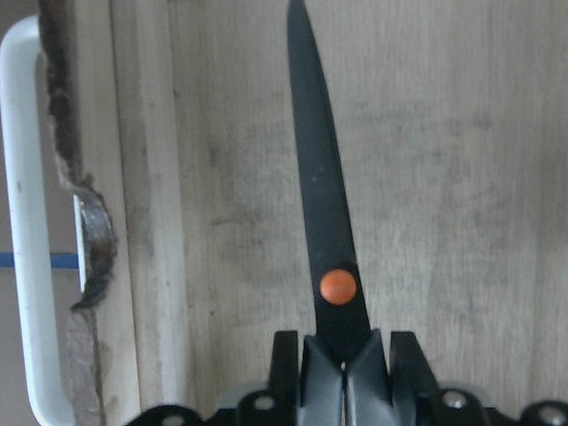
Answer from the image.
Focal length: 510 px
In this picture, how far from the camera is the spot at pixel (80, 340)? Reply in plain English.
From where the picture was taken, the spot at pixel (80, 340) is about 17.1 cm away.
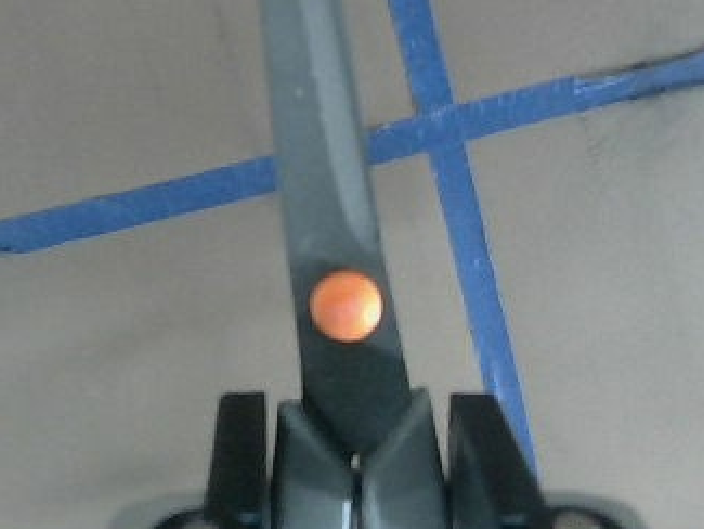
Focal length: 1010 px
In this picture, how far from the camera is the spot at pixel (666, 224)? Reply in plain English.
From where the picture was taken, the spot at pixel (666, 224) is about 26.9 cm away.
